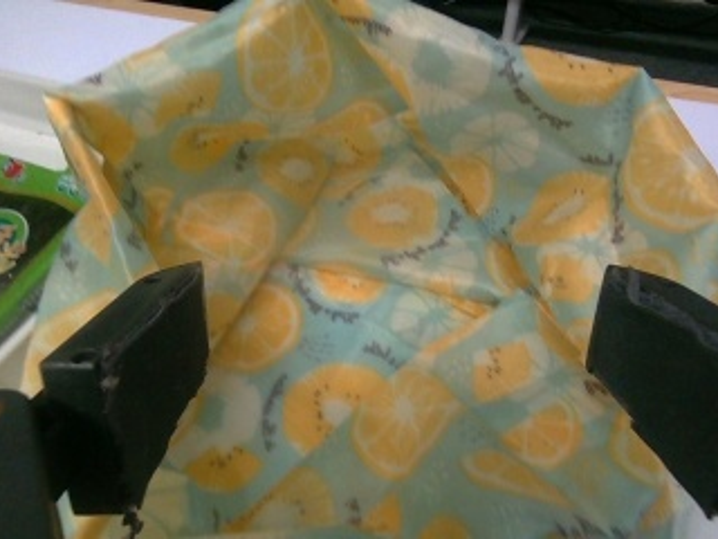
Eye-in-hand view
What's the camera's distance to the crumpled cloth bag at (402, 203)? Approx. 25.8 centimeters
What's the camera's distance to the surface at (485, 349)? Approx. 19.6 centimeters
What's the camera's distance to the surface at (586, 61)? Approx. 18.9 centimeters
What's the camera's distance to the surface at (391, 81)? Approx. 20.1 centimeters
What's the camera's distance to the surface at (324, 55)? Approx. 20.1 centimeters
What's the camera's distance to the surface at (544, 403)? Approx. 17.8 centimeters
